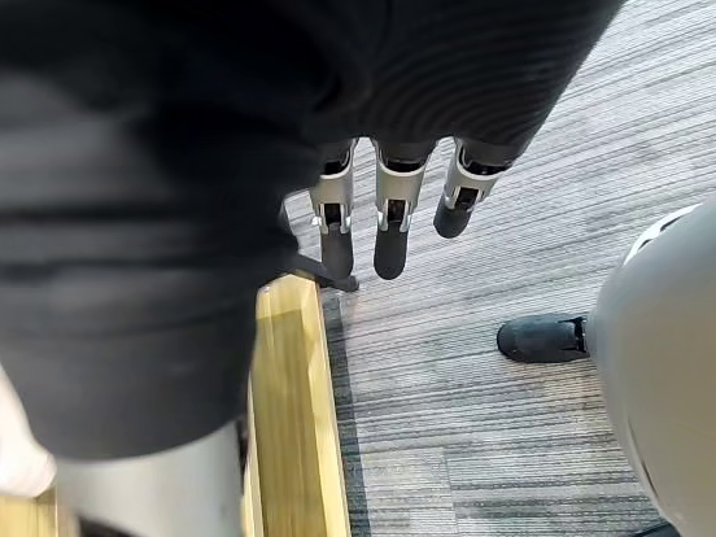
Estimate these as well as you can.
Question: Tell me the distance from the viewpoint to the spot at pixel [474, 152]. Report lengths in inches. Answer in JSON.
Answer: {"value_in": 4}

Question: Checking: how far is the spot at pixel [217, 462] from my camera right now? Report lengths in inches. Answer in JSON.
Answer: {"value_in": 2}

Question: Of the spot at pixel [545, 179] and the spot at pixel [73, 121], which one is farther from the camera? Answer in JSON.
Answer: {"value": "spot at pixel [545, 179]"}

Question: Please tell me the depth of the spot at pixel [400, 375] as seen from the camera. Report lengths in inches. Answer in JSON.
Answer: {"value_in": 23}

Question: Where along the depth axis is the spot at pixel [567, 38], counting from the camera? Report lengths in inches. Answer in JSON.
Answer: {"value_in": 2}

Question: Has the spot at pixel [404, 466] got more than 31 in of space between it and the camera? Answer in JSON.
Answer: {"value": false}

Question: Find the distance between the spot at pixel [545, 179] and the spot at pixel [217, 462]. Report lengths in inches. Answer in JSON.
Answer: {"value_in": 23}

